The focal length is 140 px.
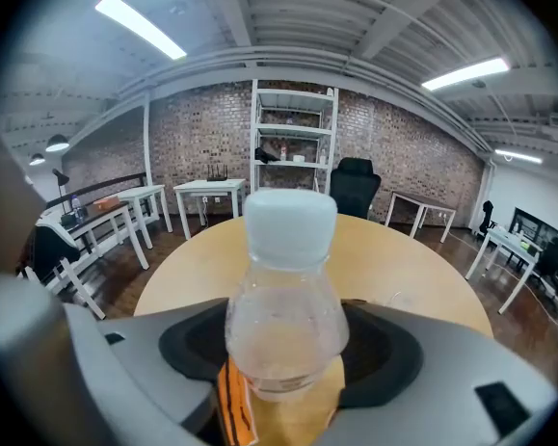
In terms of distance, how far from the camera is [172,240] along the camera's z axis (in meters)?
1.876

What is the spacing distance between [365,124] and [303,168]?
135.2 centimetres

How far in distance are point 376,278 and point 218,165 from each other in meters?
2.631

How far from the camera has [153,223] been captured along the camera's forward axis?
7.857ft

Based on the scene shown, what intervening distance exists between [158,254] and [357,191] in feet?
7.885

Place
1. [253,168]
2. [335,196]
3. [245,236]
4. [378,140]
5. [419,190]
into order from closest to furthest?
[245,236] < [335,196] < [253,168] < [378,140] < [419,190]

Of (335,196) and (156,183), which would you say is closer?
(335,196)

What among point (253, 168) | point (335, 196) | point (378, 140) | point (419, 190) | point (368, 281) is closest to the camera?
point (368, 281)

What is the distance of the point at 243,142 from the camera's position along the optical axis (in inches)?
85.47

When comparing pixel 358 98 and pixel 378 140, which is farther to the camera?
pixel 378 140

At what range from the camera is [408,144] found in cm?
202.0

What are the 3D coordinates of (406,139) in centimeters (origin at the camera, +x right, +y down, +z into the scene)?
(238.3, -161.8, 198.9)

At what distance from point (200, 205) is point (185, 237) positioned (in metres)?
0.597

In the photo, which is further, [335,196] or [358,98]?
[358,98]

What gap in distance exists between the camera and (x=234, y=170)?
7.703 ft

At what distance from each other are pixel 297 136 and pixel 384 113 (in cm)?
168.0

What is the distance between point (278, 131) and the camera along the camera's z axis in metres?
1.740

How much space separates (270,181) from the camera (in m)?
2.408

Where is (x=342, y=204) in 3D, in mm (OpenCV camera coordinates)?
(650, -191, 1412)

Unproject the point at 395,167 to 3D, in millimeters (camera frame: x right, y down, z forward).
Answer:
(2197, -1081, 2214)

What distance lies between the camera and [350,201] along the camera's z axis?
1361 mm

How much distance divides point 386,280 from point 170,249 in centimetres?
218.3

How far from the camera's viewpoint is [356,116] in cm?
193.7
